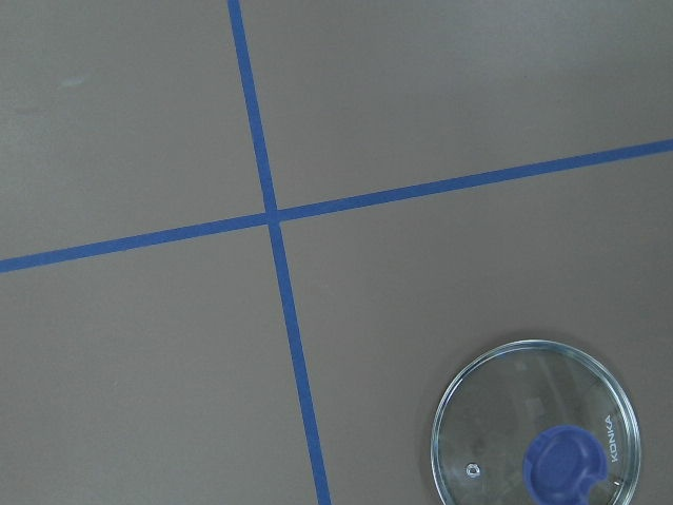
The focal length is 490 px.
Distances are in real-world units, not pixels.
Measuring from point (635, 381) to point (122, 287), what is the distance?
0.439 meters

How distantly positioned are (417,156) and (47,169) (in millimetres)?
311

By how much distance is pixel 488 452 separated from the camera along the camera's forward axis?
1.324 feet

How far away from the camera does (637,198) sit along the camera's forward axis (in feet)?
1.399

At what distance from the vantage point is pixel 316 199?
1.361 ft

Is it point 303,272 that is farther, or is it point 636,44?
point 636,44

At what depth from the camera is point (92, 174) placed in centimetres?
40.8

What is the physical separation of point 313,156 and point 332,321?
0.460 ft

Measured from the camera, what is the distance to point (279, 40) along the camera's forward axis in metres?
0.424

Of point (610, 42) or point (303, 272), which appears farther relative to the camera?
point (610, 42)

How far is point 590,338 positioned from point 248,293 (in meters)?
0.293

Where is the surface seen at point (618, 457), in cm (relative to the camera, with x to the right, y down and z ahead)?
(23.5, 17.0, 40.4)

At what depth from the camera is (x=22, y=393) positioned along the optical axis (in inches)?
15.46

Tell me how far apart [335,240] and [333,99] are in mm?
122

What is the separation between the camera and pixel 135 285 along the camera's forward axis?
403 millimetres

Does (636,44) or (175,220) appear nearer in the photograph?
(175,220)

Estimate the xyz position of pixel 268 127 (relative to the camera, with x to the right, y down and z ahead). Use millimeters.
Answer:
(-58, -107, 418)

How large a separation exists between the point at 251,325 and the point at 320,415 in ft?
0.308

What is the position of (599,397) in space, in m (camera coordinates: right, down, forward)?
(0.221, 0.122, 0.409)

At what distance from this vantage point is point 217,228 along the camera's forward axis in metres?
0.410

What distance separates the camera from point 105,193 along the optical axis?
408 millimetres
